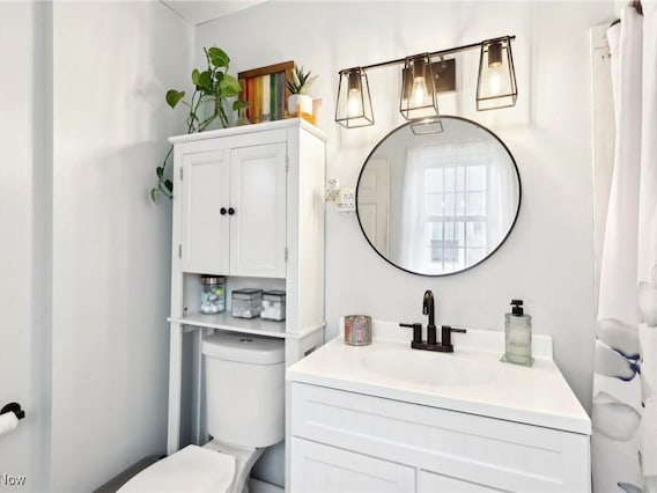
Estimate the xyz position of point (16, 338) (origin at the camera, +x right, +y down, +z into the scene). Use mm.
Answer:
(-1133, 335, 1345)

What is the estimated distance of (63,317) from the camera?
1.42 metres

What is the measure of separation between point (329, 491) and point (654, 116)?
4.46 ft

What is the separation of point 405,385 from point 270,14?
72.0 inches

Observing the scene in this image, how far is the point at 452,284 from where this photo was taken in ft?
4.81

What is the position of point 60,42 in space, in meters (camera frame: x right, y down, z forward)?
(-1.01, -0.77, 1.40)

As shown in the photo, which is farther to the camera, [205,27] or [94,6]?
[205,27]

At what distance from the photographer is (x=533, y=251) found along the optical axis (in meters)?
1.36

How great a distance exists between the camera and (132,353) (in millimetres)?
1693

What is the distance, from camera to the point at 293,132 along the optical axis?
58.4 inches

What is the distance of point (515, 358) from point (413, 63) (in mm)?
1136

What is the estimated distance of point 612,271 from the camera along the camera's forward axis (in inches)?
45.0

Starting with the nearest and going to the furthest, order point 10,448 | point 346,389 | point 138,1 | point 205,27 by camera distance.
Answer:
point 346,389, point 10,448, point 138,1, point 205,27

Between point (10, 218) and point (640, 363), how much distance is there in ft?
6.91

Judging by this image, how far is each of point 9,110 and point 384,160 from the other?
4.59 feet

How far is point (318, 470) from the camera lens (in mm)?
1132

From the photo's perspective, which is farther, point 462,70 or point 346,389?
point 462,70

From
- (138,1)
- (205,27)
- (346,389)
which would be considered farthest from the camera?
(205,27)

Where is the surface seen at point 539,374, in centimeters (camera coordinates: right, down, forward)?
(68, 41, 117)

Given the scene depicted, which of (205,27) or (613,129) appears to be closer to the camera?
(613,129)

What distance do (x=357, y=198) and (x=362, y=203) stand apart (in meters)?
0.03

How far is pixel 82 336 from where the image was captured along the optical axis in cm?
149

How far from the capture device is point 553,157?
1.33 m
